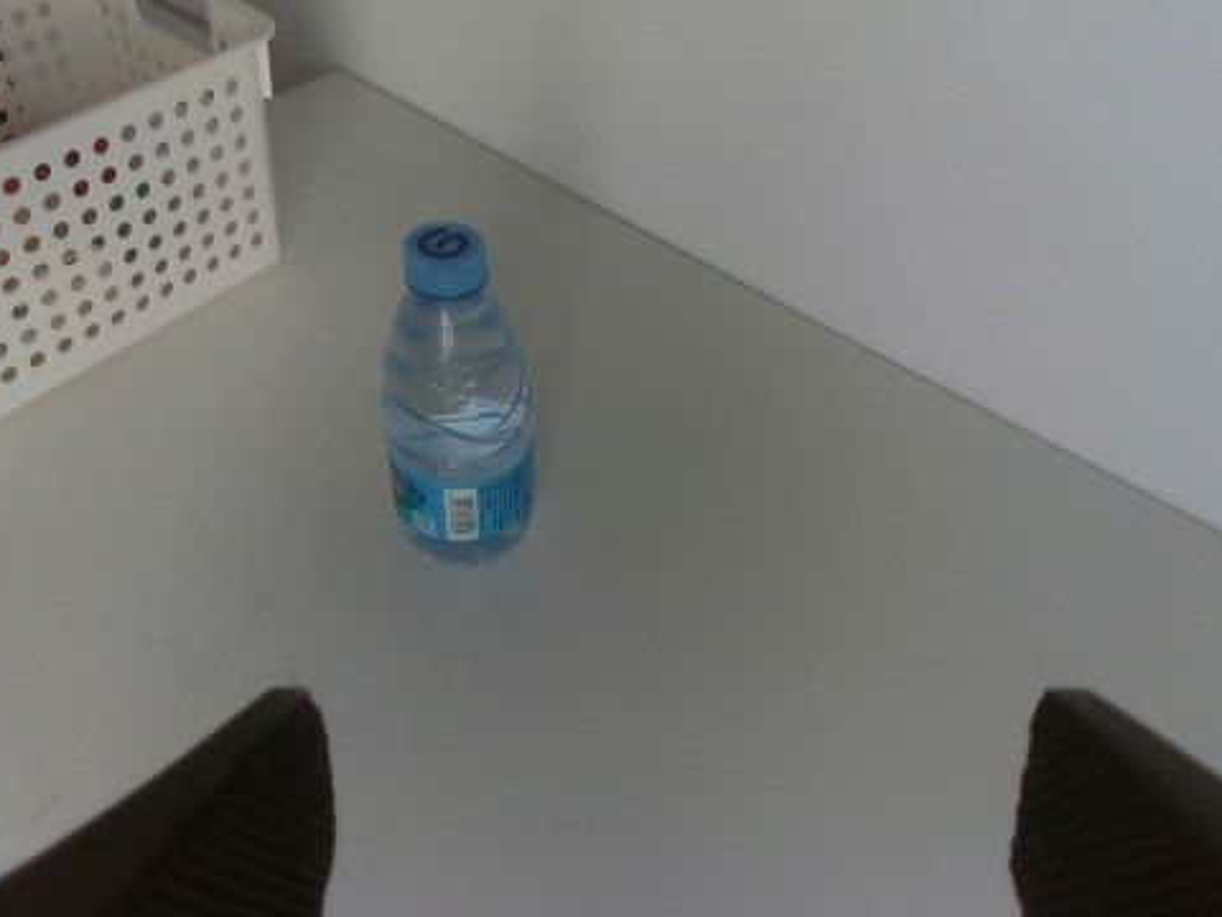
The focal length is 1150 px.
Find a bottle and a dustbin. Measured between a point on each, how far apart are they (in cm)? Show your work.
Bottle: at (459, 396), depth: about 46.3 cm
Dustbin: at (34, 179), depth: about 51.3 cm
Gap in the image plane: about 21.8 cm
Depth gap = 51.3 - 46.3 = 5.0 cm
Straight-line distance = sqrt(gap in the image plane^2 + depth gap^2) = sqrt(21.8^2 + 5.0^2) = 22.4 cm
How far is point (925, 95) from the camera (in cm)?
54.2
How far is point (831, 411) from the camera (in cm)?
63.6
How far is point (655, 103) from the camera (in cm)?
64.5
